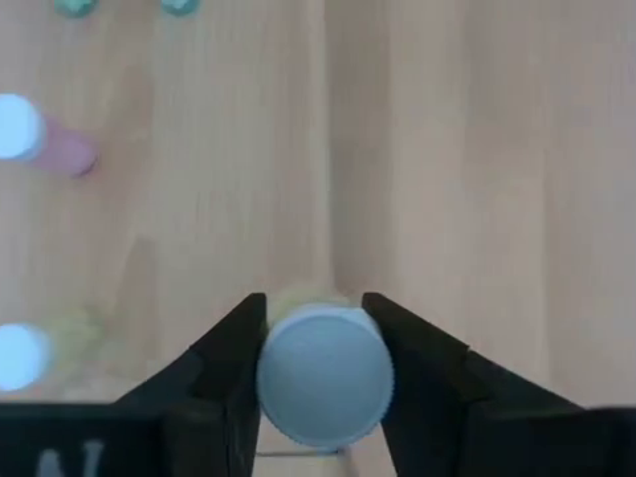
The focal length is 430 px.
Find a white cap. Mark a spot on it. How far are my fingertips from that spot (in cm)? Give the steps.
Where the fingertips would meet: at (317, 308), depth ≈ 10.9 cm
White cap: at (325, 372), depth ≈ 8.0 cm
Forward = object depth − fingertip depth = 8.0 − 10.9 = -2.9 cm
Right of the fingertips ≈ -0.1 cm
Down from the fingertips ≈ 0.7 cm
Distance = √(forward² + right² + down²) = √((-2.9)² + (-0.1)² + 0.7²) = 3.0 cm
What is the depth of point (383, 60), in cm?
27.5
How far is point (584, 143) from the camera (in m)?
0.272
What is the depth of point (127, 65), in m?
0.233
